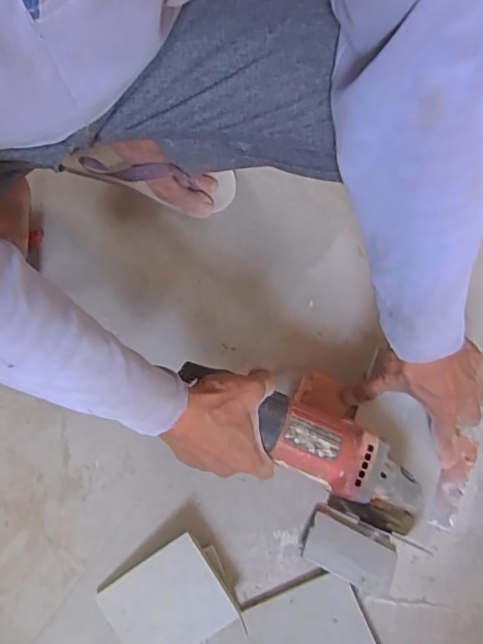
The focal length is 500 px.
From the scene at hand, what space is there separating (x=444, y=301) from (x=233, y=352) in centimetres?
25.6

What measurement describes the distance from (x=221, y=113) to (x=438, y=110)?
0.549 ft

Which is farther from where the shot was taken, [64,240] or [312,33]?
[64,240]

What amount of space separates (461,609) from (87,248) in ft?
1.885

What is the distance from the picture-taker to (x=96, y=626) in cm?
50.4

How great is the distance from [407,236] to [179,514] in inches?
14.46

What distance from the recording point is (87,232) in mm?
609

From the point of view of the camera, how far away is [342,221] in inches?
25.55

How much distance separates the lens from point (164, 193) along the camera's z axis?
608mm

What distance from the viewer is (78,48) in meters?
0.246

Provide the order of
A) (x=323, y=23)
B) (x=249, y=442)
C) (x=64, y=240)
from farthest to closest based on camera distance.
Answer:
1. (x=64, y=240)
2. (x=249, y=442)
3. (x=323, y=23)

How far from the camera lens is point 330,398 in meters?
0.541

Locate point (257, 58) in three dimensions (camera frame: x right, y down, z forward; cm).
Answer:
(1.0, -19.1, 37.0)

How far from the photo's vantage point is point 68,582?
51.3 centimetres

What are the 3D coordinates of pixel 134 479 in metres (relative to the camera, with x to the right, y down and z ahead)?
(-0.120, 0.174, 0.545)

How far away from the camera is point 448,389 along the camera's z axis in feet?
1.557

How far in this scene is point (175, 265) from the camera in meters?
0.619

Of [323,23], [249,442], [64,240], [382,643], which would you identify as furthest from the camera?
[64,240]

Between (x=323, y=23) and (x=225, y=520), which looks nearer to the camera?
(x=323, y=23)

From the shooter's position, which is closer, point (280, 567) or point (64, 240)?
point (280, 567)

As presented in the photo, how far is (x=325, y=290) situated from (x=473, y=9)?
0.386 m

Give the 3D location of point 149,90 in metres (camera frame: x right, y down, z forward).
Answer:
(-0.073, -0.181, 0.391)

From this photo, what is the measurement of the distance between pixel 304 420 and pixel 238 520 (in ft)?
0.564
